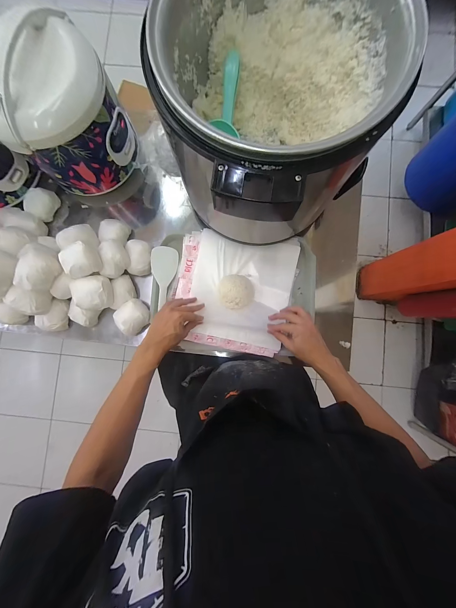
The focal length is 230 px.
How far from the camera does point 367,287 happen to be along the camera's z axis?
1.382 m

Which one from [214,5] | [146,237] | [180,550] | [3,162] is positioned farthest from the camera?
[146,237]

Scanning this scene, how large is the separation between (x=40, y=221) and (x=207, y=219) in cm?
44.0

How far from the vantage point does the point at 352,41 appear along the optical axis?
0.367 metres

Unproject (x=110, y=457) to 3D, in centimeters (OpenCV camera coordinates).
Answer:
(-18.2, 23.8, 35.1)

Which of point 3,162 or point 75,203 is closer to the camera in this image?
point 3,162

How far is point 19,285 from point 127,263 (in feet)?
0.720

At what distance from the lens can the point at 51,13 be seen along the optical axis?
418mm

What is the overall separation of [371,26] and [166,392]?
838 millimetres

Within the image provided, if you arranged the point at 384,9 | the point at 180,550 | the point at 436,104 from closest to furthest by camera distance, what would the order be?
the point at 180,550, the point at 384,9, the point at 436,104

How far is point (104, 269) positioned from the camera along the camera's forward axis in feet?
1.753

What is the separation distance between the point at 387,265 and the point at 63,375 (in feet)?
8.350

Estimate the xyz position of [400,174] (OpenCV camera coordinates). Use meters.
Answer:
(1.040, -0.778, 1.363)

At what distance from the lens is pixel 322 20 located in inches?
14.86

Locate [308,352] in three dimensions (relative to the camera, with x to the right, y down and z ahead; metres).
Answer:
(0.161, 0.096, 0.451)

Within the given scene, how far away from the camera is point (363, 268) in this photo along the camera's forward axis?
138.8 cm

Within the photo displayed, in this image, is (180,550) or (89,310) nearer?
(180,550)

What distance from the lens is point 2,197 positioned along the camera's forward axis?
1.837 ft

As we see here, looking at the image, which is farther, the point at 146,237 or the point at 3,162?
the point at 146,237

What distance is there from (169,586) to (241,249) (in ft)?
1.828

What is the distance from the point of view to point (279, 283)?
0.581 m

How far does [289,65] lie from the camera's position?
41.5 cm
